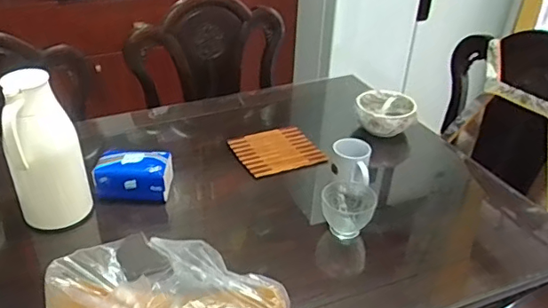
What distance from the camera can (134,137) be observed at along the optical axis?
238.3 centimetres

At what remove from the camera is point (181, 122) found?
1.753m

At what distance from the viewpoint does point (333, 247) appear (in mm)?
1072

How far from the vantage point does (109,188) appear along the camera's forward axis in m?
1.101

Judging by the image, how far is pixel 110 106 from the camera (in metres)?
2.149

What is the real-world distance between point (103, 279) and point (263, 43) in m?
1.224

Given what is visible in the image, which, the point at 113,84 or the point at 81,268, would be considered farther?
the point at 113,84

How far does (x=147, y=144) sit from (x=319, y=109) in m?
0.843

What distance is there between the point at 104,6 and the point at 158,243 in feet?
4.808

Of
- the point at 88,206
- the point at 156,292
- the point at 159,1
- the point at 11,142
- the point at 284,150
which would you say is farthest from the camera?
the point at 159,1

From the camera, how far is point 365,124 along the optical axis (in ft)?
4.643

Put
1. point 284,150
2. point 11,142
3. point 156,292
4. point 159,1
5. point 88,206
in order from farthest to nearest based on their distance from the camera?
1. point 159,1
2. point 284,150
3. point 88,206
4. point 11,142
5. point 156,292

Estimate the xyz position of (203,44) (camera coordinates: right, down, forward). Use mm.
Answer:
(-237, -365, 1720)

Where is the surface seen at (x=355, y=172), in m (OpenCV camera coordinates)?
(0.178, 0.042, 1.140)

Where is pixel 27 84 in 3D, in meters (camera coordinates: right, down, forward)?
(-0.445, -0.125, 0.893)

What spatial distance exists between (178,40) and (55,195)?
803mm

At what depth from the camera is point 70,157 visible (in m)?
0.996

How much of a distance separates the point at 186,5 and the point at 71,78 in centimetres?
43.6

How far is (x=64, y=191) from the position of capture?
100.5 cm

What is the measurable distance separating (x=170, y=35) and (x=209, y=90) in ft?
0.835

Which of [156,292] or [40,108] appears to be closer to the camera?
[156,292]

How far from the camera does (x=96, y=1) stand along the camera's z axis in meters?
2.016

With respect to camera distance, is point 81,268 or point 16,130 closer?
point 81,268
